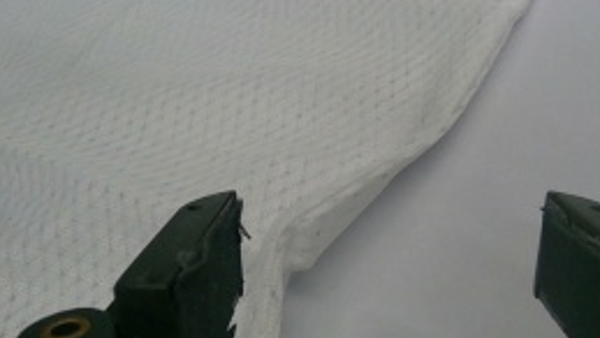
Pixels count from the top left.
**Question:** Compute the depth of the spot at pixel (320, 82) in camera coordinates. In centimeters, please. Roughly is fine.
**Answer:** Close to 22 cm.

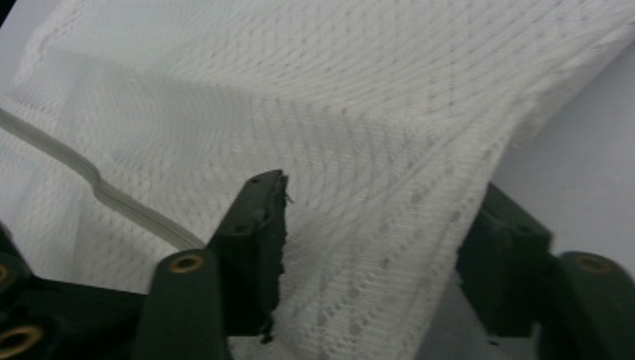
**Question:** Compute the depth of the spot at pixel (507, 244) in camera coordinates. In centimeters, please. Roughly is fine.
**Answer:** Close to 7 cm.

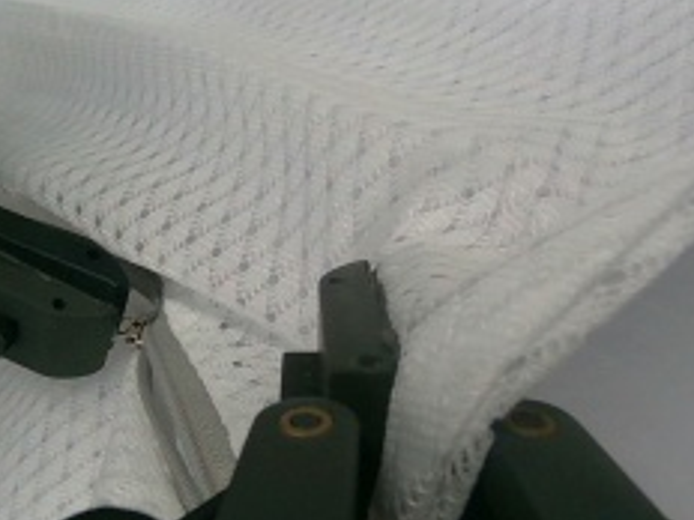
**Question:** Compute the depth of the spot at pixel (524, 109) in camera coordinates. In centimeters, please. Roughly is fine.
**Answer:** Close to 12 cm.

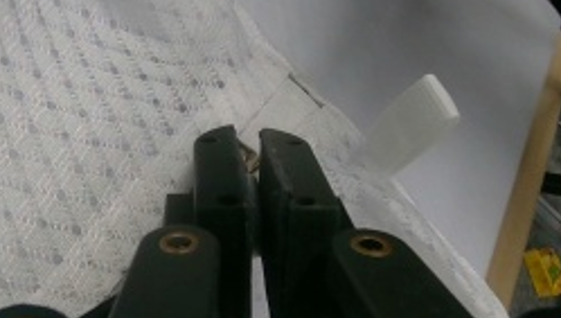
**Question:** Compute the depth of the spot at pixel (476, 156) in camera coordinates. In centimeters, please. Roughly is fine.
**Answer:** Close to 20 cm.

